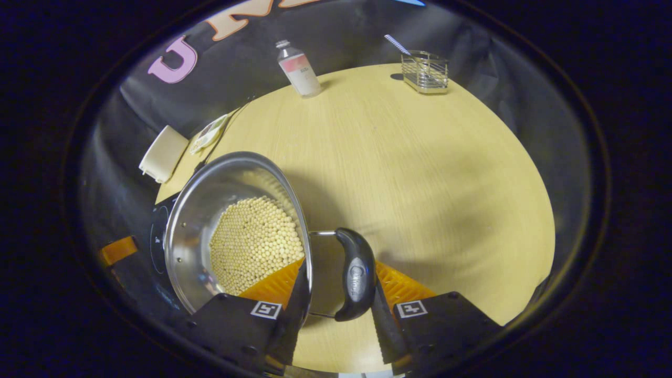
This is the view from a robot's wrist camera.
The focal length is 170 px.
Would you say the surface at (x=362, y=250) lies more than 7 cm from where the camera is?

Yes

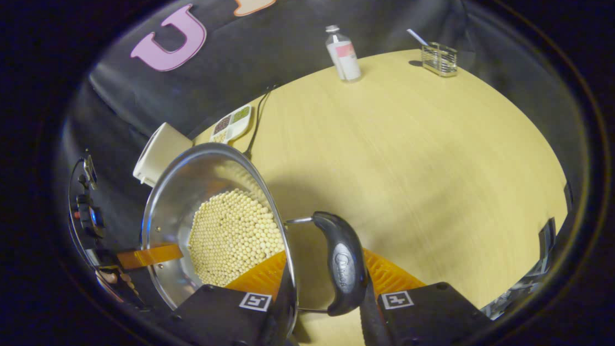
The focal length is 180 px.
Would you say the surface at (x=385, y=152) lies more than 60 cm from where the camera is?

No

